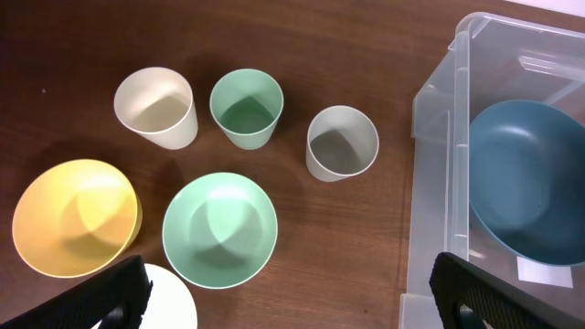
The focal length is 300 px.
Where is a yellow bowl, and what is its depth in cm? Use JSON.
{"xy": [74, 217], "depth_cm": 34.3}
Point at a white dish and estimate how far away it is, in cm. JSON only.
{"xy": [169, 302], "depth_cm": 32.0}
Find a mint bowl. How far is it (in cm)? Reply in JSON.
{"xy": [219, 228], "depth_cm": 35.6}
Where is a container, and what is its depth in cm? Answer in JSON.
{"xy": [430, 183], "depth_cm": 34.0}
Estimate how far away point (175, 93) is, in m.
0.349
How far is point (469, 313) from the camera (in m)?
0.082
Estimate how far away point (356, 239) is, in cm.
36.9
